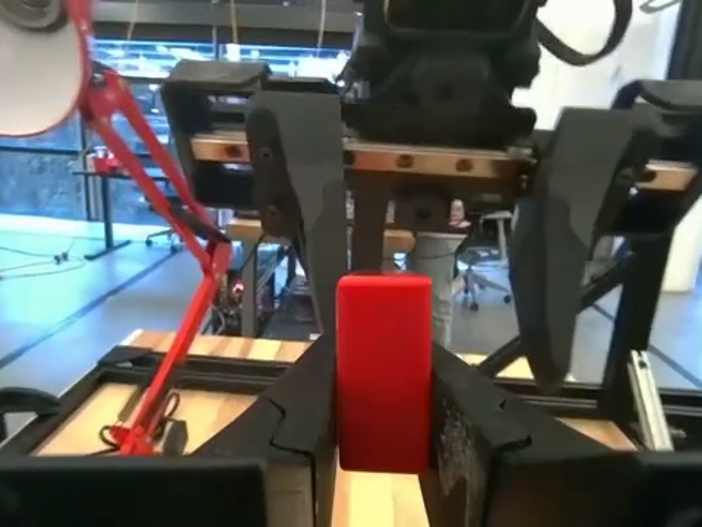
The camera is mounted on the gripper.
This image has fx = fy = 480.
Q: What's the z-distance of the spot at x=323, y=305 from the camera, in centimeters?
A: 13.2 cm
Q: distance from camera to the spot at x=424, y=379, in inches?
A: 3.3 in
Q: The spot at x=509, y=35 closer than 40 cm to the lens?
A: Yes
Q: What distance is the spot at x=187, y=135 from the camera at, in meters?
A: 0.159 m
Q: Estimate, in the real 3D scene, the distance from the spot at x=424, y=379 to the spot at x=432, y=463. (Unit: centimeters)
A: 1.4 cm
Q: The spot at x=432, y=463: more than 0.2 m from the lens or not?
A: No
